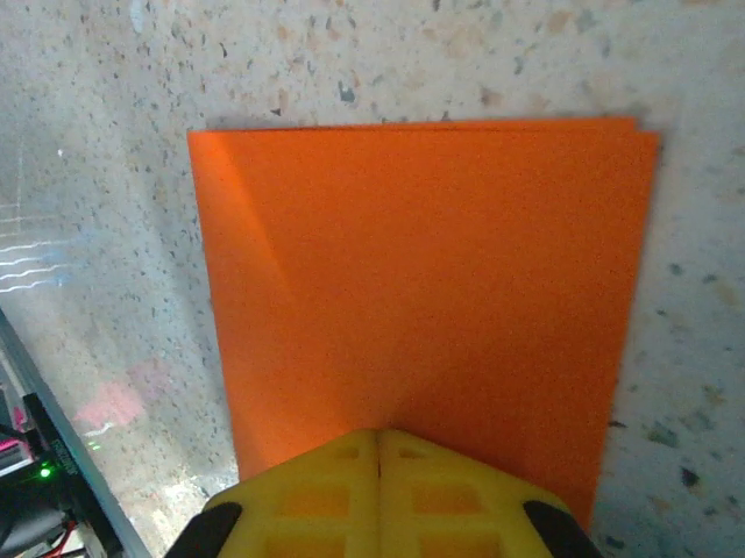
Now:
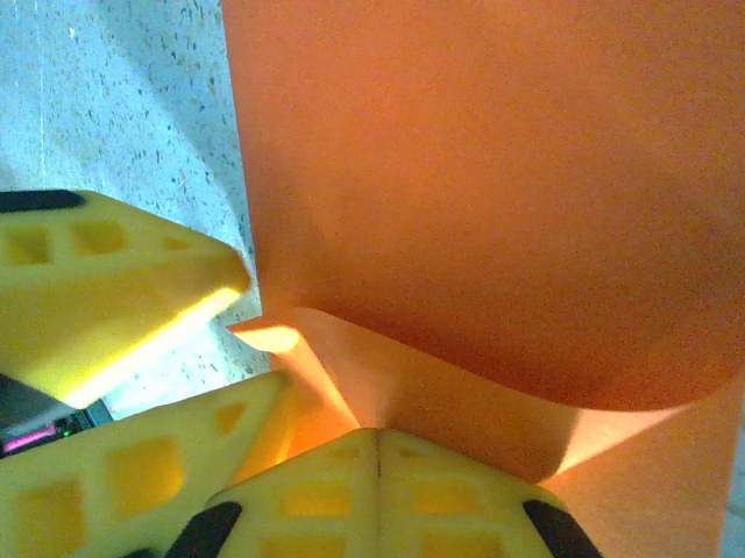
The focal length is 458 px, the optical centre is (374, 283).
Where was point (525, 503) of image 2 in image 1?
on the gripper
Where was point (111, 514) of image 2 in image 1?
out of view
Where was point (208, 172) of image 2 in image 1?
[205, 360]
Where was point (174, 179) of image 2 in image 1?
[169, 339]
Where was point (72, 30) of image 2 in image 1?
[61, 152]
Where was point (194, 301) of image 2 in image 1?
hidden
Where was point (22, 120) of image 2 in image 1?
out of view
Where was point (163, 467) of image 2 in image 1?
out of view
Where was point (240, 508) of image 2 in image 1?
on the gripper
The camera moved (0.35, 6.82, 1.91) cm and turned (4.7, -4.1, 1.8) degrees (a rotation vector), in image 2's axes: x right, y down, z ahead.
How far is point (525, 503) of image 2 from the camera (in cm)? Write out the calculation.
In image 1: it moves with the camera, so can't triangulate
Depth: about 6.2 cm
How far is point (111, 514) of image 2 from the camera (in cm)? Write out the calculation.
In image 1: out of view, so can't triangulate
Depth: about 6.6 cm
